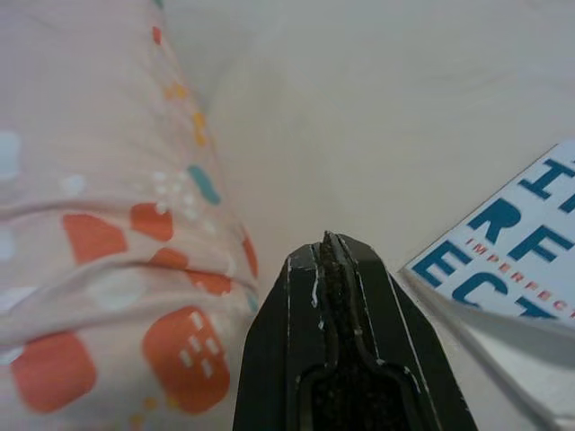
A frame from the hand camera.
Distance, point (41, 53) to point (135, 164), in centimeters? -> about 12.0 centimeters
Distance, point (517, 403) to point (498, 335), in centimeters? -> about 4.3 centimeters
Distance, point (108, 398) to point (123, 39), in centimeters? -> about 25.4 centimeters
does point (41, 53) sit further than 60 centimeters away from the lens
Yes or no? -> no
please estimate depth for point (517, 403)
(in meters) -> about 0.234 meters
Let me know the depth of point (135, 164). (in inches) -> about 7.9 inches
